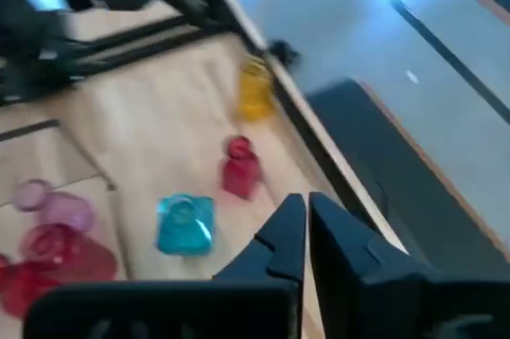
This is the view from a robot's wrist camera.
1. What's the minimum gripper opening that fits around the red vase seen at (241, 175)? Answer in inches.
2.0
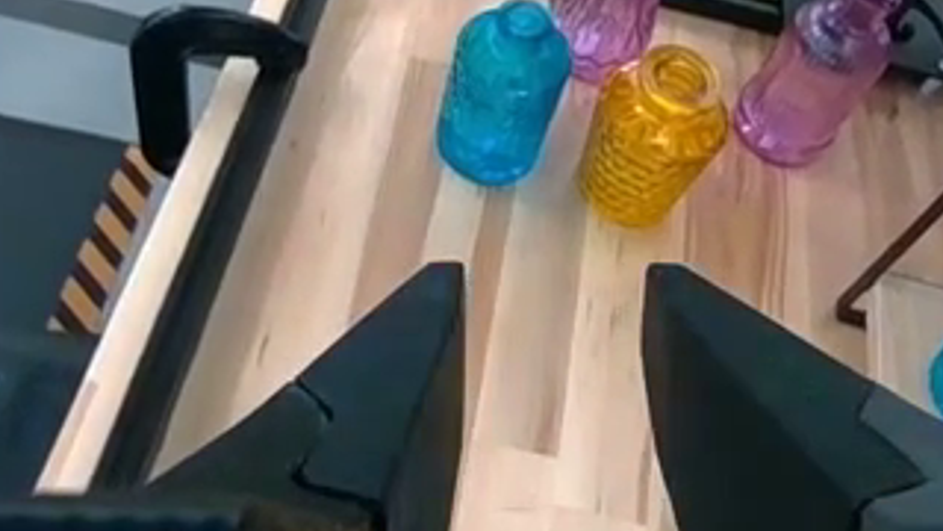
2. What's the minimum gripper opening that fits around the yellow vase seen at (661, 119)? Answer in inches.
2.6
